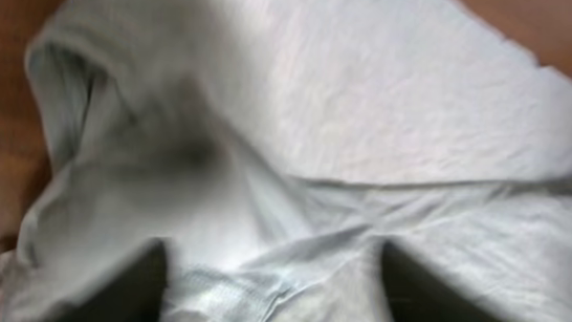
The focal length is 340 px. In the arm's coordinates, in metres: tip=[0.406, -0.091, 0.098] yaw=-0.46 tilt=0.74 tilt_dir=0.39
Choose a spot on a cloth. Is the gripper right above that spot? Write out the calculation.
Cloth: pixel (228, 59)
Spot straight below the gripper: (182, 211)
Gap right in the picture ≈ 0.026 m
Gap up in the picture ≈ 0.083 m
Picture right, in the arm's axes = (cos(yaw), sin(yaw)) = (cos(-0.46), sin(-0.46)) = (0.896, -0.444)
Picture up, in the arm's axes = (-sin(yaw), cos(yaw)) = (0.444, 0.896)
Move = gap right * picture right + gap up * picture up = 0.026 * (0.896, -0.444) + 0.083 * (0.444, 0.896) = (0.060, 0.063) m
Goal = tip + move = (0.406, -0.091) + (0.060, 0.063) = (0.466, -0.028) m
Length of the move = sqrt(0.060^2 + 0.063^2) = 0.087 m
Lined up (within 0.02 m)? 0.087 >= 0.02, so no
